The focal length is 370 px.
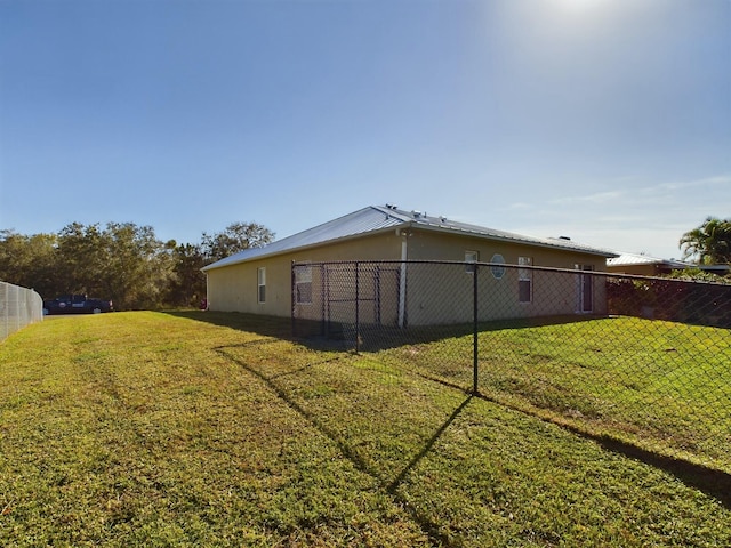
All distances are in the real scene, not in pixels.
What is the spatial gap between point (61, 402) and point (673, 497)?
16.5 ft

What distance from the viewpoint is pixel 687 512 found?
6.35ft

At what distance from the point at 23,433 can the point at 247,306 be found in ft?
43.9

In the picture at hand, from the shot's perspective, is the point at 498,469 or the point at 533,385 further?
the point at 533,385

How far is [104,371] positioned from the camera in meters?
5.00

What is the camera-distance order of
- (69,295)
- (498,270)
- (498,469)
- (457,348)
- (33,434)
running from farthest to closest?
(69,295) → (498,270) → (457,348) → (33,434) → (498,469)

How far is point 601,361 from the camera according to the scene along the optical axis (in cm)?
530

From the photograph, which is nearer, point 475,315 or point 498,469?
point 498,469

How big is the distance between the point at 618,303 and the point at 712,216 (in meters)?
12.5

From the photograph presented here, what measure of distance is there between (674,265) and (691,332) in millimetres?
13594

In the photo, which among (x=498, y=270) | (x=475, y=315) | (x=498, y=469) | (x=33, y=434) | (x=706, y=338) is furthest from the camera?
(x=498, y=270)

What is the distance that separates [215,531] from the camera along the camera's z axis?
6.00 ft

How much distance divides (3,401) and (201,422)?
2.40 m

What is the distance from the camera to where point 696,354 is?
596 centimetres

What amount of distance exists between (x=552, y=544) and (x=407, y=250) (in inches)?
270

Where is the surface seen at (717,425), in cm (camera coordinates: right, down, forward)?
(290, 125, 306)

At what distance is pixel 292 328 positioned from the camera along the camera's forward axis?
7.91m

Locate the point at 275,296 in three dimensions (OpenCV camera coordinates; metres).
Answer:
(-3.24, 0.80, 13.43)

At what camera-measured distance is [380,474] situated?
2.31 metres

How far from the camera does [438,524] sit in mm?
1857

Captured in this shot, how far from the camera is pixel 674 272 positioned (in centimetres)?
1741

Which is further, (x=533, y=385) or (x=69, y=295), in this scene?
(x=69, y=295)

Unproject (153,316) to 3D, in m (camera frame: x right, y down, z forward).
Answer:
(-8.56, 1.73, 15.02)
